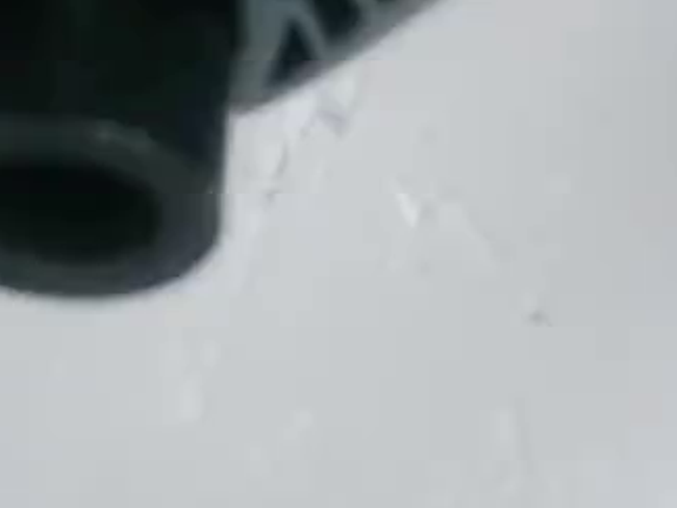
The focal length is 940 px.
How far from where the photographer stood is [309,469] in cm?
25.6

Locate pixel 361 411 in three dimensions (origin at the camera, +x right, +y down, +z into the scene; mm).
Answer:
(6, 43, 257)

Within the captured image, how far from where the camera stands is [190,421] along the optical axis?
0.25 metres

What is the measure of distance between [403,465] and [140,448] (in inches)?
2.82

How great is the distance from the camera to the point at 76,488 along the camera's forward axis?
24.8cm

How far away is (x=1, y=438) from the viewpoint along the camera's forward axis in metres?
0.24

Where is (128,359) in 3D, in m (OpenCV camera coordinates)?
(-0.056, 0.028, 0.249)

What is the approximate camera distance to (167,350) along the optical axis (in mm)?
250

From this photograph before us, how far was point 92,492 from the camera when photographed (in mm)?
248

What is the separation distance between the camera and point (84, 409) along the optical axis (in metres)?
0.25

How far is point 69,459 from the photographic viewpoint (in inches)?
9.74

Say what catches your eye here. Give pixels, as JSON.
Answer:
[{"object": "black sleeve", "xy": [57, 207]}]
